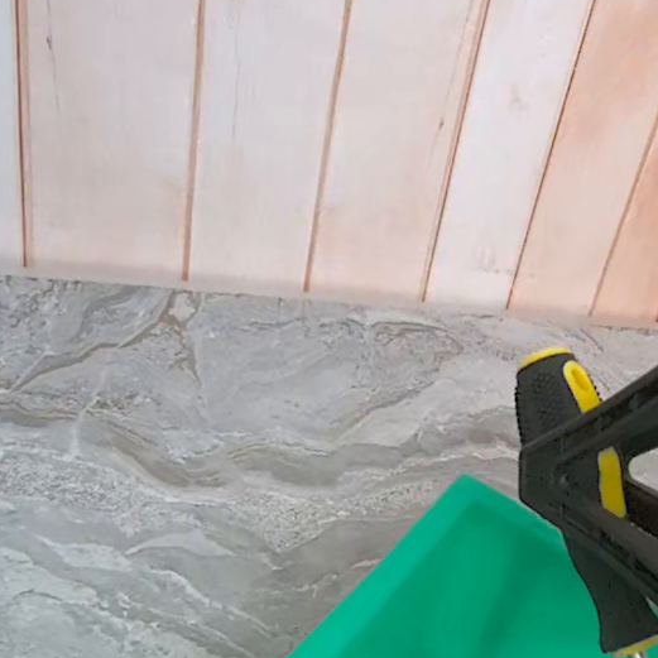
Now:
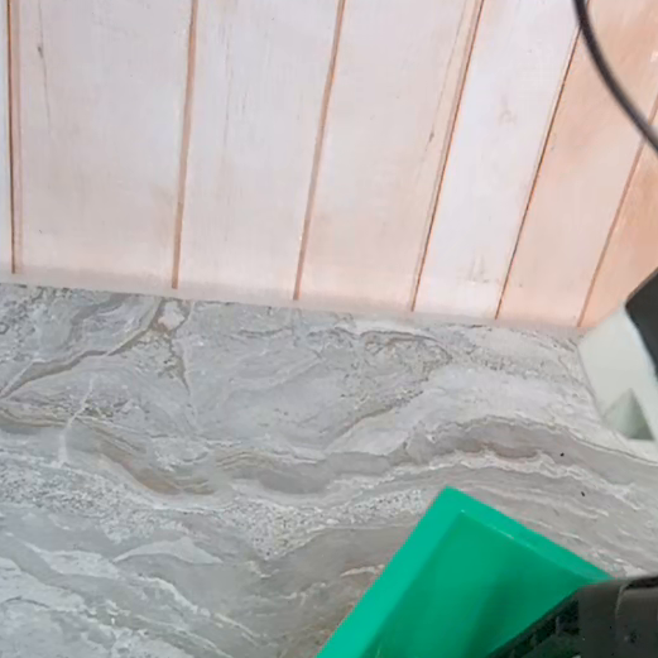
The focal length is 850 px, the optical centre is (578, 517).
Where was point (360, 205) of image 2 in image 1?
[370, 195]
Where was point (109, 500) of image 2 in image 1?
[120, 493]
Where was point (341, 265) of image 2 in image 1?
[351, 256]
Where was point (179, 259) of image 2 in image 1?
[190, 251]
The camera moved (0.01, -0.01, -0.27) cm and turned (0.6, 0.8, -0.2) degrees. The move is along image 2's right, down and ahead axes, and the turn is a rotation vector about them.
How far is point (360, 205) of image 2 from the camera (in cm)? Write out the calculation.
Match in image 1: (370, 195)
Lens distortion: small, but non-square pixels can throw off triangulation
Depth by eye ~ 50.0 cm
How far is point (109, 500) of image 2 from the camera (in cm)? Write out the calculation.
Match in image 1: (120, 493)
Lens distortion: small
Without the rotation = (120, 493) rotated by (-0.6, -0.8, 0.2) degrees = (105, 500)
Shift in x = 105 - 109 = -4 px, too small to triangulate
Depth by eye ~ 34.1 cm
